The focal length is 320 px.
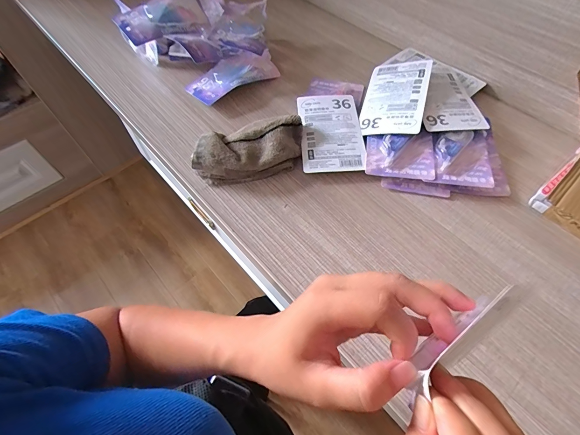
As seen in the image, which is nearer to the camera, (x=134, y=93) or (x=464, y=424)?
(x=464, y=424)

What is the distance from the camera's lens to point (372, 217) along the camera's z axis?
0.430m

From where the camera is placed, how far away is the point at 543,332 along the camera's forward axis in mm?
349

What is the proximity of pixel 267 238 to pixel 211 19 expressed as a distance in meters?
0.517

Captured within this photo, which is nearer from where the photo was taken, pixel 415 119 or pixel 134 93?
pixel 415 119

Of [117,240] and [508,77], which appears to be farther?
[117,240]

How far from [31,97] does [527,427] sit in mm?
1437

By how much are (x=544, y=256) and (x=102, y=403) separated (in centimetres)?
48.5

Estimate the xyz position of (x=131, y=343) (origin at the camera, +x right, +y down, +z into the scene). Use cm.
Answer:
(-14.2, 11.3, 28.6)

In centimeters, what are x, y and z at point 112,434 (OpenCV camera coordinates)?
(-10.8, 13.1, 19.3)

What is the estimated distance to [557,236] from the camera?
41.0 cm

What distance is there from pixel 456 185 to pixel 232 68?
1.413ft

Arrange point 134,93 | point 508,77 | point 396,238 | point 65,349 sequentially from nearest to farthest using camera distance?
point 65,349 → point 396,238 → point 508,77 → point 134,93

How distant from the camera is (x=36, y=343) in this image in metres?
0.222

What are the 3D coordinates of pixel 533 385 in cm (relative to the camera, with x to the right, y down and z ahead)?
(24.7, 17.1, 32.3)

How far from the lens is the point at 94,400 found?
8.39 inches

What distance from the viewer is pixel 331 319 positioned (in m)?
0.172

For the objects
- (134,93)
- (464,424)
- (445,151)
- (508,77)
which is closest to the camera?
(464,424)

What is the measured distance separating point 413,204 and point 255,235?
222 mm

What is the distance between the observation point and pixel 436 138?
47.0 centimetres

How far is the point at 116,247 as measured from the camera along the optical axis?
1280mm

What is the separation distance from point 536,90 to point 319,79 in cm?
35.2

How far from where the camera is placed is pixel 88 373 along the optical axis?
23.7cm
